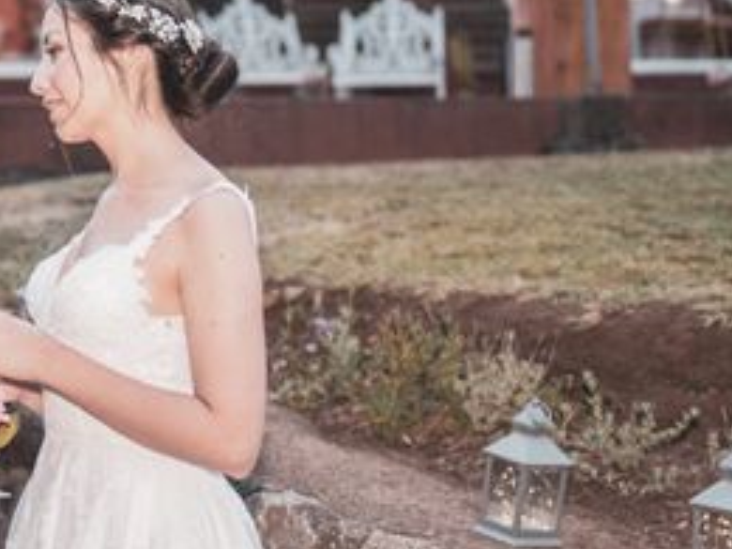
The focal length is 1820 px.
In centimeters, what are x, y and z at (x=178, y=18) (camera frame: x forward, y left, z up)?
(303, 31, 43)

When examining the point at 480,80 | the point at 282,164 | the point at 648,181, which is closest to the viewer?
the point at 648,181

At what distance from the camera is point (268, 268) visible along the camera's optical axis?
6407mm

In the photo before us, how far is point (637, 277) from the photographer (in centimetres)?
562

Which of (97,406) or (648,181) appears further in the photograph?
(648,181)

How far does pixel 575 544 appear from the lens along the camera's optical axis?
157 inches

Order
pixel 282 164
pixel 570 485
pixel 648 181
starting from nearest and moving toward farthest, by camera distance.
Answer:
1. pixel 570 485
2. pixel 648 181
3. pixel 282 164

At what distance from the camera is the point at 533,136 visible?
39.8 ft

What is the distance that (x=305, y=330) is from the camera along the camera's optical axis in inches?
234

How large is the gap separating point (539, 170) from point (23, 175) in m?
3.55

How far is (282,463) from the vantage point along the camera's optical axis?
4.33 metres

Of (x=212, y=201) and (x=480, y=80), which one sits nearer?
(x=212, y=201)

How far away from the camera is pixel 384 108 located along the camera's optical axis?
38.8ft

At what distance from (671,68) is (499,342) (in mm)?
10240

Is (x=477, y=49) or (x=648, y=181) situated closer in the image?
(x=648, y=181)

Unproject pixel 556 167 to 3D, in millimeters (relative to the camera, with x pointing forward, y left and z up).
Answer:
(9484, -966, 551)

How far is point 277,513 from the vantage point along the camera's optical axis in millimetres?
3890

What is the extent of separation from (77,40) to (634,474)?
82.9 inches

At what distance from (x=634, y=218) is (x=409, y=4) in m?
6.15

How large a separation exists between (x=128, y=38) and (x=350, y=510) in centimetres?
133

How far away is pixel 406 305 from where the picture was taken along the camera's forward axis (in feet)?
18.5

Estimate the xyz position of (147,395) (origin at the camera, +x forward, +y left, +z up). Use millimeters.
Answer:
(2779, 333, -186)

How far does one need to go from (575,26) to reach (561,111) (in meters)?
0.97
